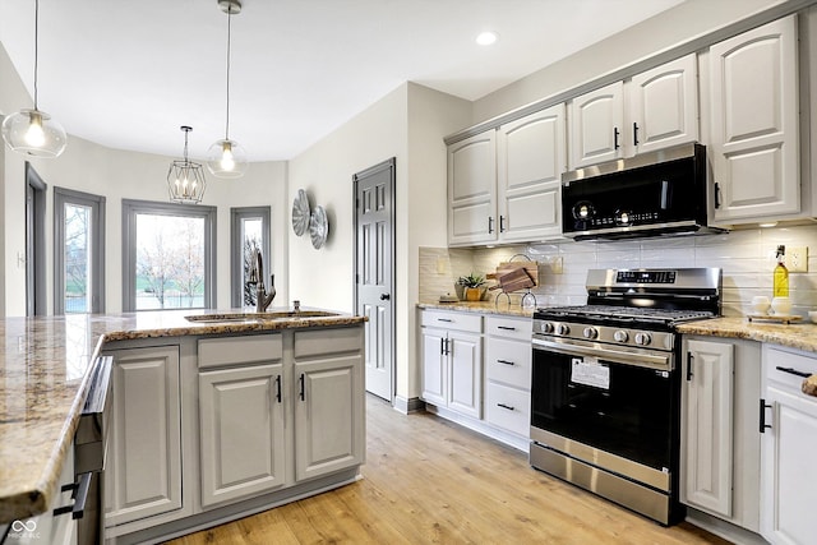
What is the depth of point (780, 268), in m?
2.193
